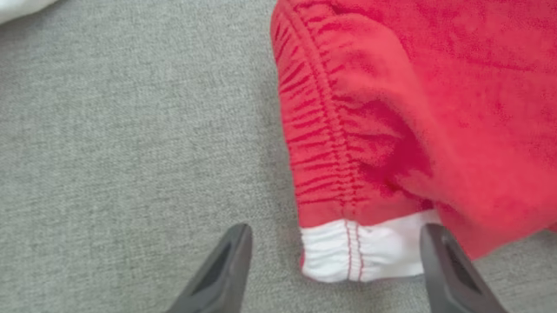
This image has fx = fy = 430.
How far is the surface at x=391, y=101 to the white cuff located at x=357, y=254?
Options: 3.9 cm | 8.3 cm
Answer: 3.9 cm
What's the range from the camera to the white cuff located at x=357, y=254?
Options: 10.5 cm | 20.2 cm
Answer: 10.5 cm
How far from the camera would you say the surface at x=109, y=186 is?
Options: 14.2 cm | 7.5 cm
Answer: 14.2 cm
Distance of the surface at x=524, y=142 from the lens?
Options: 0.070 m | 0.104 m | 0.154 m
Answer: 0.104 m
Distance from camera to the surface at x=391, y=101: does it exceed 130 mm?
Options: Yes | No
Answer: No
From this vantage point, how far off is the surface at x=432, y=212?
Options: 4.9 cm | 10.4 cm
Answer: 10.4 cm
